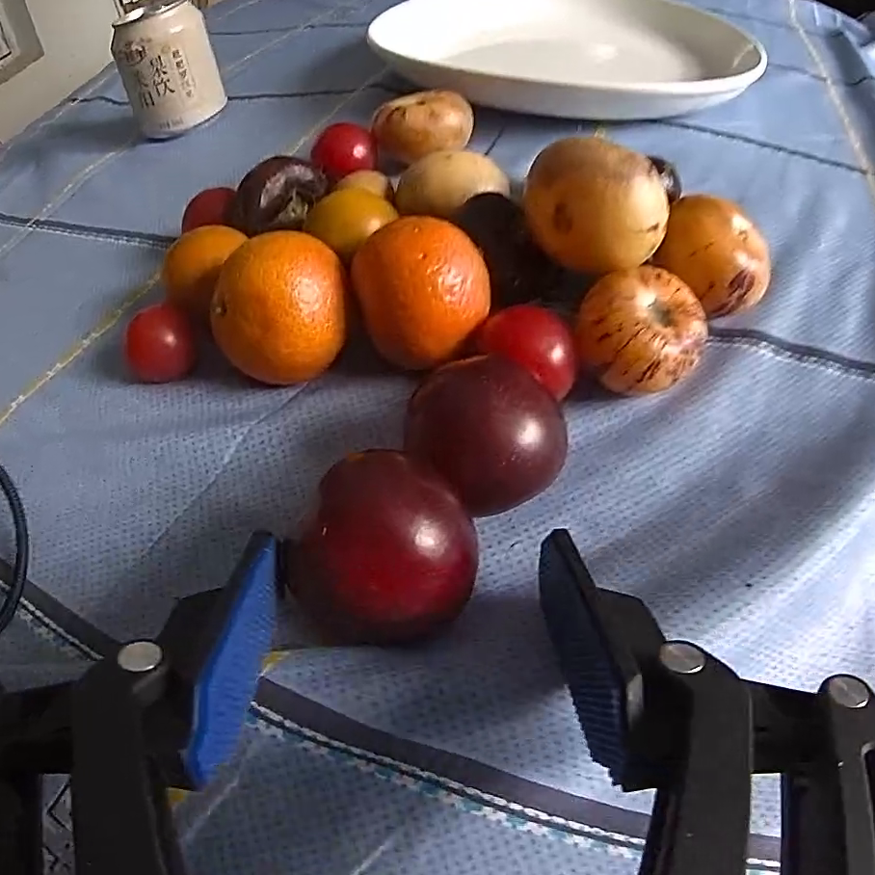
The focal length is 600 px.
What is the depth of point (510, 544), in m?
0.142
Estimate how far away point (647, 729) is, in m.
0.067
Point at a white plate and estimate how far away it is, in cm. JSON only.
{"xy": [536, 46], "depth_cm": 36.4}
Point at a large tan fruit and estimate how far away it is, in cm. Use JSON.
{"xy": [595, 203], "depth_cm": 15.8}
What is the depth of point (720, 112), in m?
0.290
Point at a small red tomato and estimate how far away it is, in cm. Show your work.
Position in the image: (525, 333)
Opposite edges: (490, 317), (576, 368)
Size in the image = √((576 − 490)² + (368 − 317)²) = 100 px
Real size ≈ 2.8 cm
Distance from the camera = focal length × real size / size in the image = 600 × 2.8 / 100 = 16.8 cm
